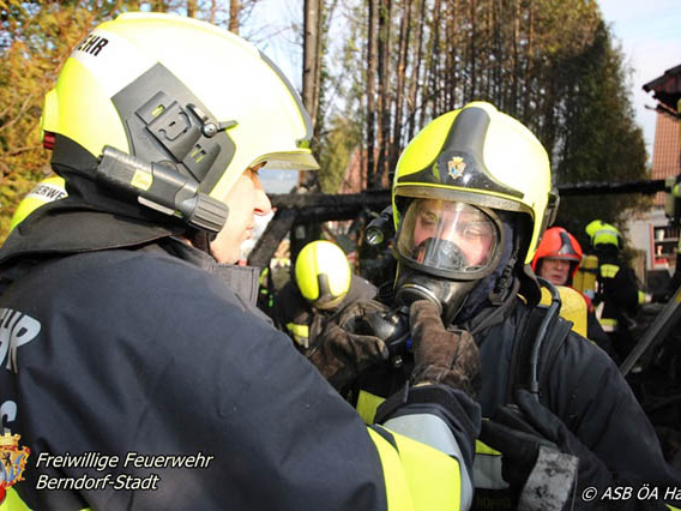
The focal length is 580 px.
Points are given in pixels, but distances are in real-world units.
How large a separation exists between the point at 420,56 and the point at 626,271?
22.5 ft

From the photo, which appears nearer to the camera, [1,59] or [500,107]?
[1,59]

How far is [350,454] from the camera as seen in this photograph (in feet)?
3.62

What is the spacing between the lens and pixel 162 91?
4.58ft

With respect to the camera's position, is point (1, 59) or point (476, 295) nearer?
point (476, 295)

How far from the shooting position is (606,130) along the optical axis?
60.4 feet

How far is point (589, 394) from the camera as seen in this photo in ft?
6.27

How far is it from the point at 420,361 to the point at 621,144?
1966 centimetres

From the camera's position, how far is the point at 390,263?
27.8ft

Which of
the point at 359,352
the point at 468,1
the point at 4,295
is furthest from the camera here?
the point at 468,1

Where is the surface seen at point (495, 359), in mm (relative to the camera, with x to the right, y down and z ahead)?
(575, 384, 2149)

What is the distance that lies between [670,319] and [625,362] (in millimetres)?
737

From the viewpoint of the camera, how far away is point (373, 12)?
32.1 feet

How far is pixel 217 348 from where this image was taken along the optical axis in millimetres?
1065

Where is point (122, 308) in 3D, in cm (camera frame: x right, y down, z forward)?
(-40, 10, 108)

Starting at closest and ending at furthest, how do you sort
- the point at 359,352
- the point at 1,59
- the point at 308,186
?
1. the point at 359,352
2. the point at 1,59
3. the point at 308,186

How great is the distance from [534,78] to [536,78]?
9 cm

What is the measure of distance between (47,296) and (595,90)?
20086 millimetres

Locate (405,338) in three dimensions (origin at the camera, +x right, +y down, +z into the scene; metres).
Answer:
(0.25, 0.32, 2.21)

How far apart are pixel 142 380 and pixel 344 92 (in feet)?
37.0

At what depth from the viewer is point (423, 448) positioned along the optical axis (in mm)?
1278

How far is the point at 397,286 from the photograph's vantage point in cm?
229

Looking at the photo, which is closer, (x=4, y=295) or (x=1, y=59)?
(x=4, y=295)
